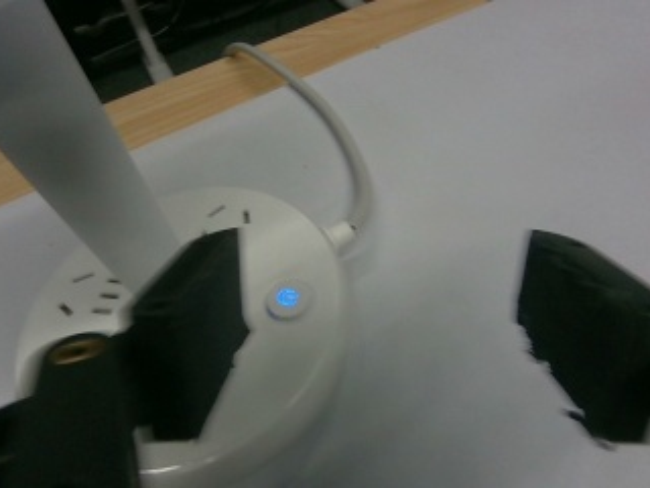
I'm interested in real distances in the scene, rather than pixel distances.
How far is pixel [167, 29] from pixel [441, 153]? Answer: 68.0 inches.
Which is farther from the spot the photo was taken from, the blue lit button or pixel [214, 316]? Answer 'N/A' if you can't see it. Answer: The blue lit button.
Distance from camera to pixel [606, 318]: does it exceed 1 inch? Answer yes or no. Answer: Yes.
